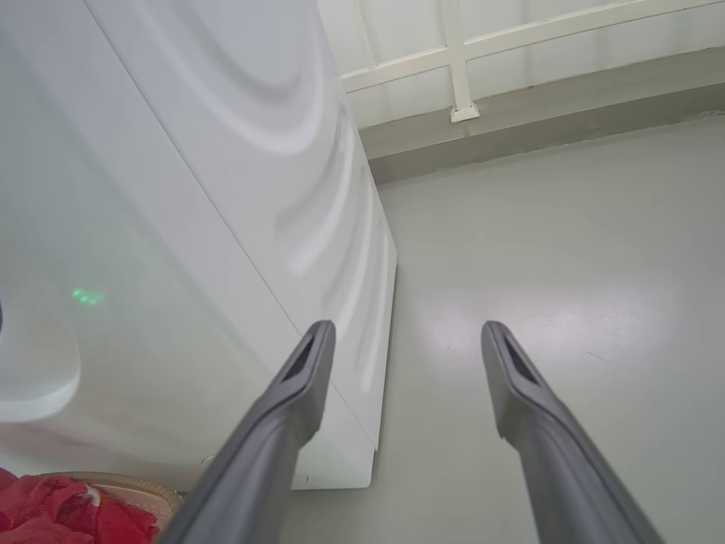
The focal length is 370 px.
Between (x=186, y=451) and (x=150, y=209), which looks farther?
(x=186, y=451)

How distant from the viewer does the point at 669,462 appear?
13.72 inches

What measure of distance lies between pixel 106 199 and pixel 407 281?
1.817 feet

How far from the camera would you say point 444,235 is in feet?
2.477

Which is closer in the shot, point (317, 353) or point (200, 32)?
point (317, 353)

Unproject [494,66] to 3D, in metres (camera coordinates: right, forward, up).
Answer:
(0.357, 0.965, 0.558)

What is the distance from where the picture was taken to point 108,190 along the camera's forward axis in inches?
6.94

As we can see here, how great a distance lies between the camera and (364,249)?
527 mm

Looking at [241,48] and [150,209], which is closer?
[150,209]

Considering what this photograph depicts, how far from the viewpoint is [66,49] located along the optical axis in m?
0.161

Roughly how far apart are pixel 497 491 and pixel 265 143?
1.366 ft

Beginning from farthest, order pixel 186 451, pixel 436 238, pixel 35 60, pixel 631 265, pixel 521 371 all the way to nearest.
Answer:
pixel 436 238
pixel 631 265
pixel 186 451
pixel 35 60
pixel 521 371

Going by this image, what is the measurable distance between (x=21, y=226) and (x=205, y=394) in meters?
0.162

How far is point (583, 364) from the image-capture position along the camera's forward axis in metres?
0.457

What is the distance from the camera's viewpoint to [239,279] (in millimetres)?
252

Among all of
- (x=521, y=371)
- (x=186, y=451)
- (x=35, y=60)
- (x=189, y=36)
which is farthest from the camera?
(x=186, y=451)

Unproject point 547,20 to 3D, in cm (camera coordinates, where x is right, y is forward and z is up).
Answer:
(42.2, 79.7, 57.6)

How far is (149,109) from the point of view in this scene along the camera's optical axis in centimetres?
20.0

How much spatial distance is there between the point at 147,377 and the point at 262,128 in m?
0.208

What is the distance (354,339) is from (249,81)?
0.920ft

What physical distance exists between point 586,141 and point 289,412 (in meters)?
0.983

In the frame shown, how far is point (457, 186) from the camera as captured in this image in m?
0.874

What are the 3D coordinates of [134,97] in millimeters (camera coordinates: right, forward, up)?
(-113, 191, 87)
